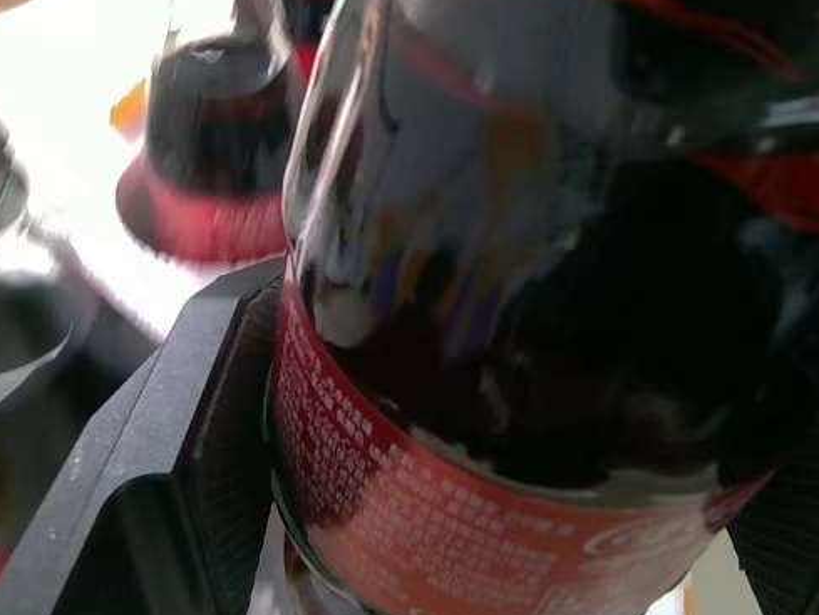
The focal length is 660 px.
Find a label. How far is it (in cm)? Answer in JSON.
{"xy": [441, 545], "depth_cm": 5.8}
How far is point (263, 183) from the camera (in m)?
0.169
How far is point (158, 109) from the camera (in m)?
0.161
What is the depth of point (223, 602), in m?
0.067
